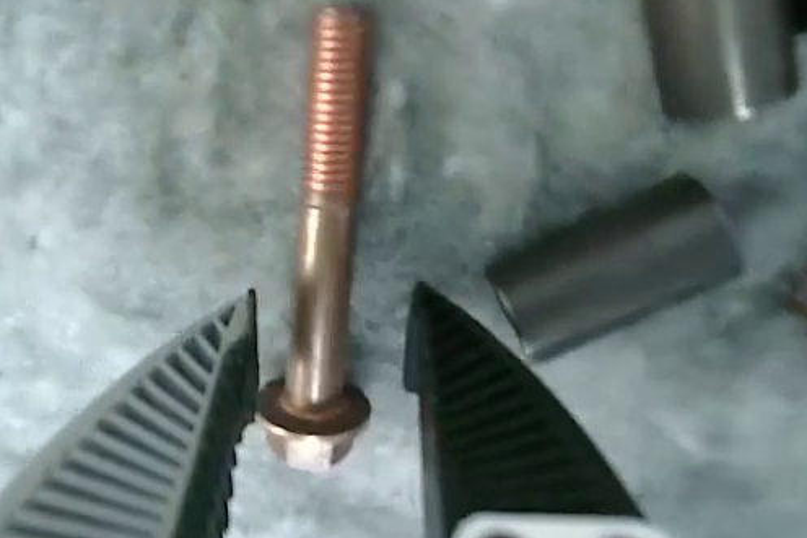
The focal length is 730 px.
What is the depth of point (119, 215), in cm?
12.8
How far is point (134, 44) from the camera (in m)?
0.12
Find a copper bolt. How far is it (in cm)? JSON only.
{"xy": [326, 213], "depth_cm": 12.0}
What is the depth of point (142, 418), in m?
0.10
